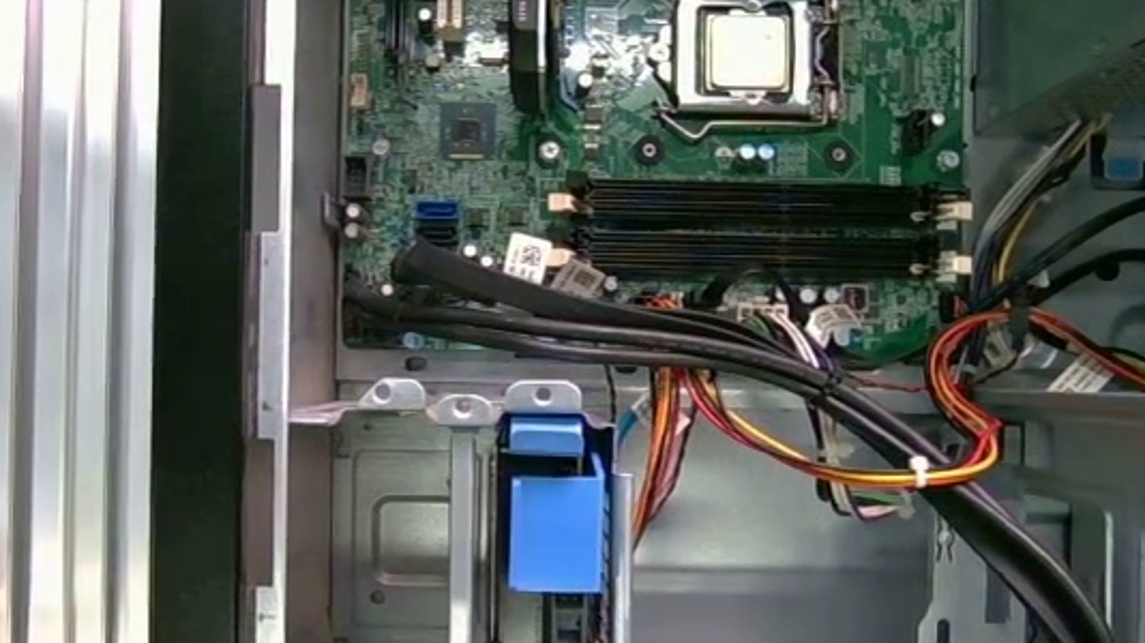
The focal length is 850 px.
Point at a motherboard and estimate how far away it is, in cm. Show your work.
Location: (697, 110)
Opposite edges: (347, 99), (964, 104)
Apparent span = √((964 − 347)² + (104 − 99)²) = 617 px
Physical span ≈ 24.3 cm
Distance = focal length × physical span / apparent span = 850 × 24.3 / 617 = 33.5 cm
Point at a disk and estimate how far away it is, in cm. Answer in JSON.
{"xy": [552, 524], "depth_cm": 19.1}
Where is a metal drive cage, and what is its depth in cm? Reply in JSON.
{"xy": [464, 549], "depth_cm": 19.5}
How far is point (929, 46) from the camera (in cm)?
33.3
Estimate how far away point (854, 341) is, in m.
0.329
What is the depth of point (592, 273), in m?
0.269
